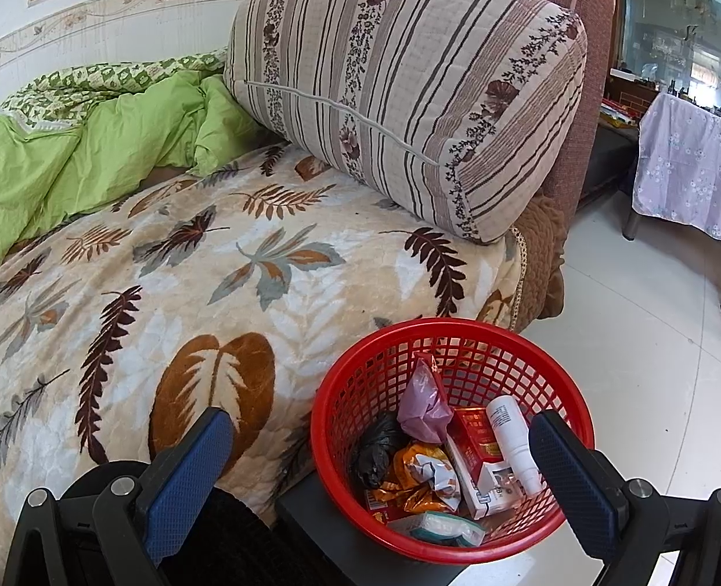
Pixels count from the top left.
Distance from camera: which is greater, pixel 537,240 or pixel 420,422?
=> pixel 537,240
Estimate the distance between the camera and pixel 421,28. Report lengths in cm.
=> 34 centimetres
Between pixel 420,422 and pixel 226,88, what's the distance? Report lengths in cm.
=> 84 centimetres
Find the real distance, not the image one, between pixel 341,330 and pixel 100,208. Report lengths in cm.
=> 66 centimetres
Range to pixel 226,88? Report lengths in cm.
=> 72 centimetres
Say whether pixel 100,208 is located less than 90 centimetres from the camera that shot this.
=> yes
